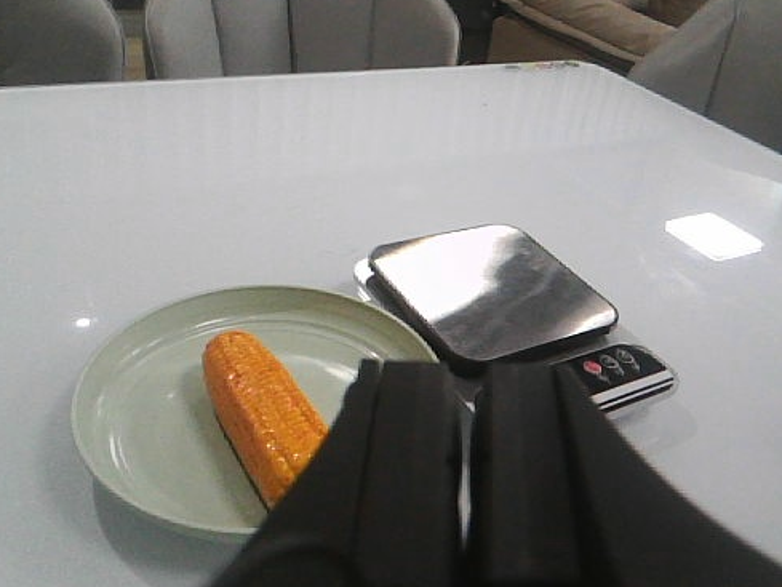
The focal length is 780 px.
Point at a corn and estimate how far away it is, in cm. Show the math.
Location: (269, 421)
Edges: (225, 432), (300, 389)
Size in pixels = sqrt((300 - 225)**2 + (432 - 389)**2) = 86 px
Actual size ~ 4.2 cm
Distance from the camera = focal length * actual size / size in pixels = 780 * 4.2 / 86 = 38.1 cm
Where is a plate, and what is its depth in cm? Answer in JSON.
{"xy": [149, 437], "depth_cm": 41.0}
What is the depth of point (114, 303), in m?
0.519
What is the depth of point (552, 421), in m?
0.099
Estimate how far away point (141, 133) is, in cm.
74.8
